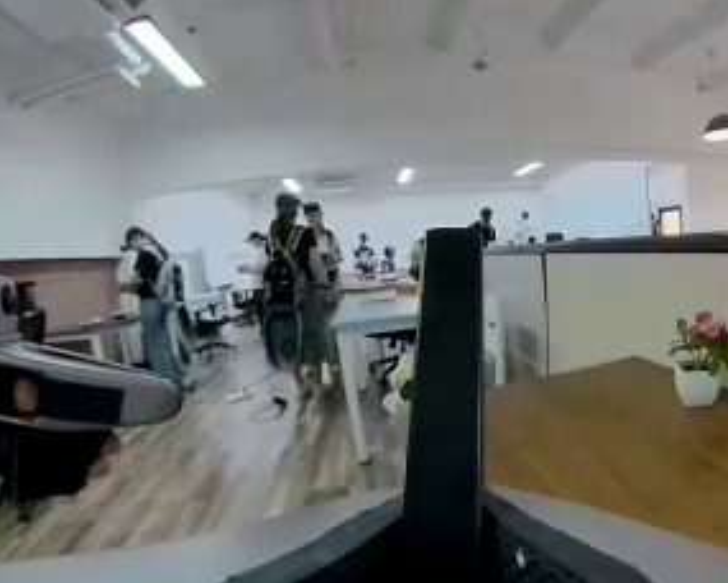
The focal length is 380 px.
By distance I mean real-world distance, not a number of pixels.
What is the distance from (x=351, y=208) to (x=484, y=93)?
214.0 centimetres

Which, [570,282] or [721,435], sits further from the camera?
[570,282]

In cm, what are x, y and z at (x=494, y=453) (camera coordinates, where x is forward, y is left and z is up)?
(51.0, -18.2, -23.8)

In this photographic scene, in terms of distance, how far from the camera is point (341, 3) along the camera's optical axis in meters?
3.05

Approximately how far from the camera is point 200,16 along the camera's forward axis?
3089 mm

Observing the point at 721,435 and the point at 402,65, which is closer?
the point at 721,435

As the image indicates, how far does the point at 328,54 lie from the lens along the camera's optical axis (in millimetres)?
3803

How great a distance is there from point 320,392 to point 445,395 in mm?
3213

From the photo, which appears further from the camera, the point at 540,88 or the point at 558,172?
the point at 558,172

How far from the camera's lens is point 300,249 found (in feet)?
9.30

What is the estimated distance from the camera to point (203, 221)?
5.22m

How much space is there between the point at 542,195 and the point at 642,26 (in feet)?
7.76

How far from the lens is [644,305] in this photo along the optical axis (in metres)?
0.73

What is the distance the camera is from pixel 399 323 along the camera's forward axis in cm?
185.2

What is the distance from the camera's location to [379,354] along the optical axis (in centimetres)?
351.8

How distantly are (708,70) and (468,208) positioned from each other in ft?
12.13

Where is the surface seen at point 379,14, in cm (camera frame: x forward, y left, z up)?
(332.8, -4.7, 270.9)

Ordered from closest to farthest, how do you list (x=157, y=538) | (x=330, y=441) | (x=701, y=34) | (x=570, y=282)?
1. (x=570, y=282)
2. (x=157, y=538)
3. (x=330, y=441)
4. (x=701, y=34)

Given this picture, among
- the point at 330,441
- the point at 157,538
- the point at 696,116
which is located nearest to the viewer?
the point at 157,538

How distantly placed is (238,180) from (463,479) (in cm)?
480.6

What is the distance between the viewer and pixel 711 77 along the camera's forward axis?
10.887 ft

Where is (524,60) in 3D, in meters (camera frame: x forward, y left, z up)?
(3.887, -1.801, 2.780)

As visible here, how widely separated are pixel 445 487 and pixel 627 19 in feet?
16.06
